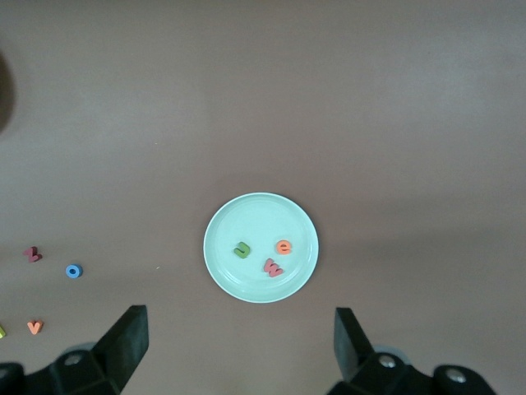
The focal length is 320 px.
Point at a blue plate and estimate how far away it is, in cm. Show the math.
Pixel: (260, 220)
Edge pixels: (204, 247), (318, 247)
Span in pixels = 318 - 204 = 114 px
True span ~ 19.7 cm
Distance from the camera = focal length * true span / span in pixels = 320 * 19.7 / 114 = 55.3 cm
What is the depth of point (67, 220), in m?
0.564
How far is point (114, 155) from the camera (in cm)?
54.5
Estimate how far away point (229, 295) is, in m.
0.586
